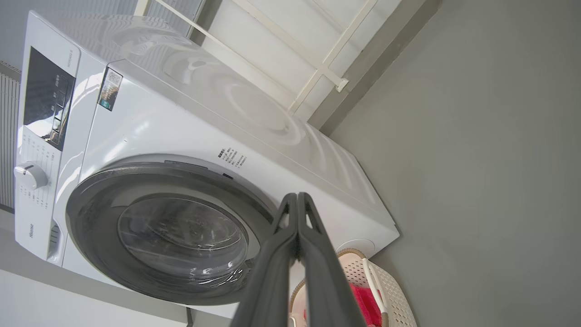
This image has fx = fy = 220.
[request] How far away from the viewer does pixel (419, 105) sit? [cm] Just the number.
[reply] 82.9
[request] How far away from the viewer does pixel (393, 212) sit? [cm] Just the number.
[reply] 69.6
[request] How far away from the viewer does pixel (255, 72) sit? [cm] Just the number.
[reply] 123.0
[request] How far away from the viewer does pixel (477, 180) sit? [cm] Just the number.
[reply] 51.8
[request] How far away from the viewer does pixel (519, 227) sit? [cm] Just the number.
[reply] 40.7
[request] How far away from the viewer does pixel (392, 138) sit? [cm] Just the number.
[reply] 87.8
